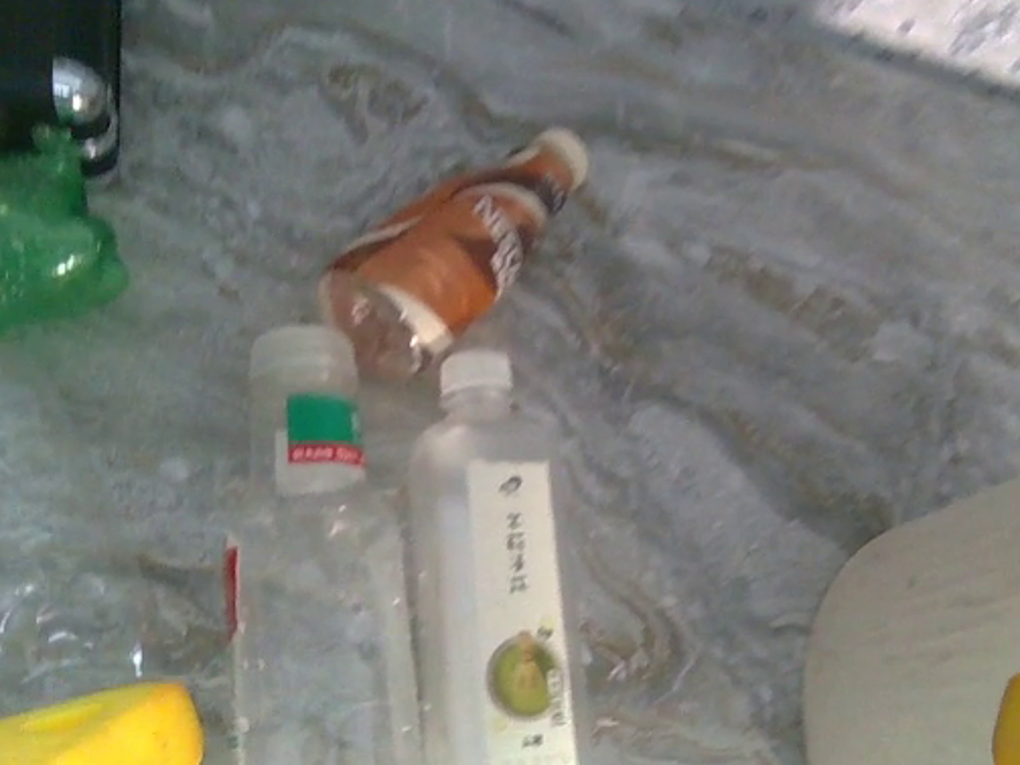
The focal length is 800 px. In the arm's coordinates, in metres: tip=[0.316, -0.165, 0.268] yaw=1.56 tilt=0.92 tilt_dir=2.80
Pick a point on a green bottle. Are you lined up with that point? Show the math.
Green bottle: at (5, 262)
Spot straight below the gripper: (351, 748)
Error right in the picture ≈ -0.140 m
Error up in the picture ≈ 0.155 m
Picture right, in the arm's axes = (cos(yaw), sin(yaw)) = (cos(1.56), sin(1.56)) = (0.011, 1.000)
Picture up, in the arm's axes = (-sin(yaw), cos(yaw)) = (-1.000, 0.011)
Move = error right × picture right + error up × picture up = -0.140 × (0.011, 1.000) + 0.155 × (-1.000, 0.011) = (-0.157, -0.138) m
Goal = tip + move = (0.316, -0.165) + (-0.157, -0.138) = (0.159, -0.303) m
Length of the move = √((-0.157)² + (-0.138)²) = 0.209 m
Lined up (within 0.02 m)? 0.209 ≥ 0.02, so no
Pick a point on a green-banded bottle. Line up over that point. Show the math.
Green-banded bottle: at (309, 607)
Spot straight below the gripper: (351, 748)
Error right in the picture ≈ -0.021 m
Error up in the picture ≈ 0.047 m
Picture right, in the arm's axes = (cos(yaw), sin(yaw)) = (cos(1.56), sin(1.56)) = (0.011, 1.000)
Picture up, in the arm's axes = (-sin(yaw), cos(yaw)) = (-1.000, 0.011)
Move = error right × picture right + error up × picture up = -0.021 × (0.011, 1.000) + 0.047 × (-1.000, 0.011) = (-0.047, -0.020) m
Goal = tip + move = (0.316, -0.165) + (-0.047, -0.020) = (0.269, -0.185) m
Length of the move = √((-0.047)² + (-0.020)²) = 0.051 m
Lined up before the move (within 0.02 m)? 0.051 ≥ 0.02, so no
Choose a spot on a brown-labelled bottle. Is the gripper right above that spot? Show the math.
Brown-labelled bottle: at (455, 252)
Spot straight below the gripper: (351, 748)
Error right in the picture ≈ 0.016 m
Error up in the picture ≈ 0.190 m
Picture right, in the arm's axes = (cos(yaw), sin(yaw)) = (cos(1.56), sin(1.56)) = (0.011, 1.000)
Picture up, in the arm's axes = (-sin(yaw), cos(yaw)) = (-1.000, 0.011)
Move = error right × picture right + error up × picture up = 0.016 × (0.011, 1.000) + 0.190 × (-1.000, 0.011) = (-0.190, 0.018) m
Goal = tip + move = (0.316, -0.165) + (-0.190, 0.018) = (0.126, -0.147) m
Length of the move = √((-0.190)² + 0.018²) = 0.191 m
Lined up (within 0.02 m)? 0.191 ≥ 0.02, so no
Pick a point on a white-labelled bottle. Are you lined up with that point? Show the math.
White-labelled bottle: at (512, 668)
Spot straight below the gripper: (351, 748)
Error right in the picture ≈ 0.050 m
Error up in the picture ≈ 0.027 m
Picture right, in the arm's axes = (cos(yaw), sin(yaw)) = (cos(1.56), sin(1.56)) = (0.011, 1.000)
Picture up, in the arm's axes = (-sin(yaw), cos(yaw)) = (-1.000, 0.011)
Move = error right × picture right + error up × picture up = 0.050 × (0.011, 1.000) + 0.027 × (-1.000, 0.011) = (-0.026, 0.050) m
Goal = tip + move = (0.316, -0.165) + (-0.026, 0.050) = (0.290, -0.115) m
Length of the move = √((-0.026)² + 0.050²) = 0.056 m
Lined up (within 0.02 m)? 0.056 ≥ 0.02, so no
